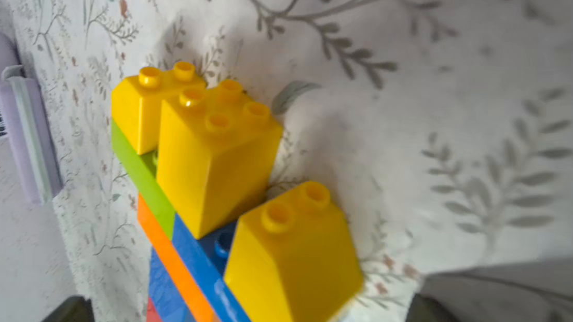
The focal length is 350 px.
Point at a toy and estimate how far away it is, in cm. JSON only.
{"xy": [139, 94], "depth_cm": 14.0}
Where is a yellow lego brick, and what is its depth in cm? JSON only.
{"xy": [291, 274], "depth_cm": 9.6}
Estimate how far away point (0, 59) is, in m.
0.541
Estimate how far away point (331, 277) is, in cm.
10.4
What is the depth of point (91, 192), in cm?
38.6
